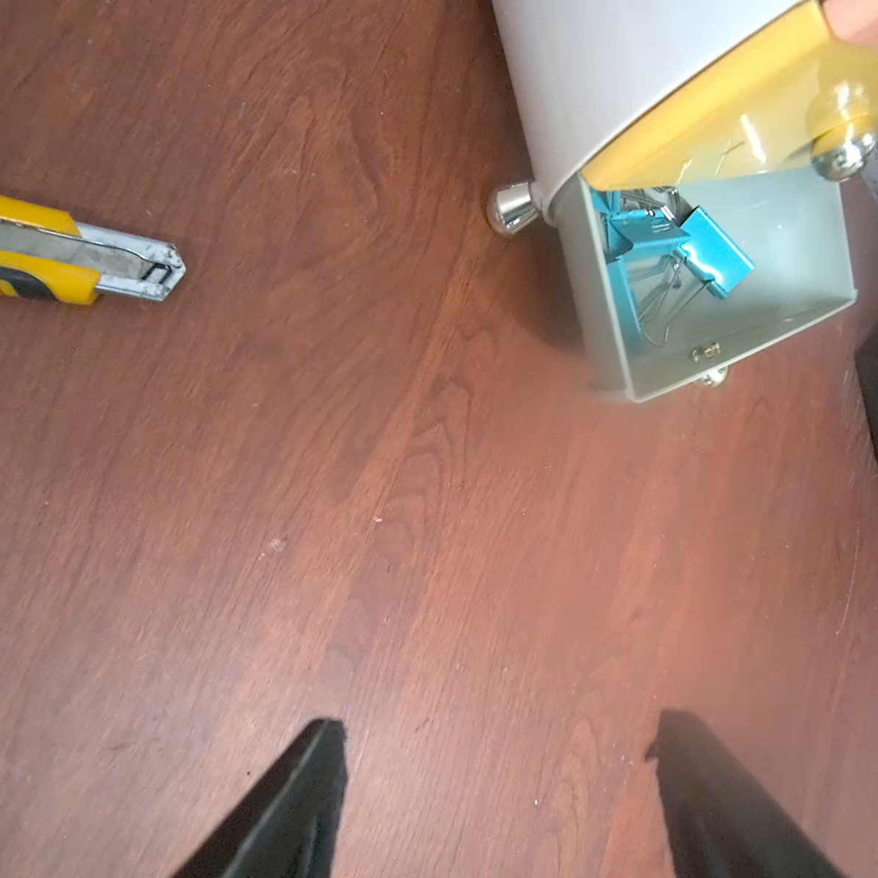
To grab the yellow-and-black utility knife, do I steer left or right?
left
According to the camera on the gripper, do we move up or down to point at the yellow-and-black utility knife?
up
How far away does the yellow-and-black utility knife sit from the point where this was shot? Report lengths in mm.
158
